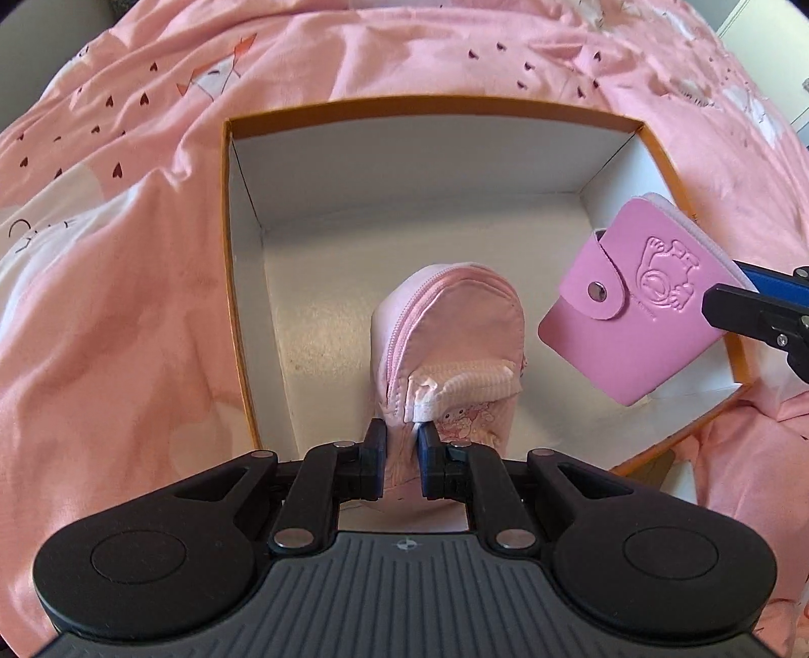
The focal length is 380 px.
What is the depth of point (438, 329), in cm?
13.6
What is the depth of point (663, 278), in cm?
12.5
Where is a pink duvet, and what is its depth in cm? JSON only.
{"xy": [119, 387], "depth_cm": 16.2}
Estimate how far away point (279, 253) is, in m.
0.260
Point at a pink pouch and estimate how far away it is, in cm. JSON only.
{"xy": [448, 334], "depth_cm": 13.9}
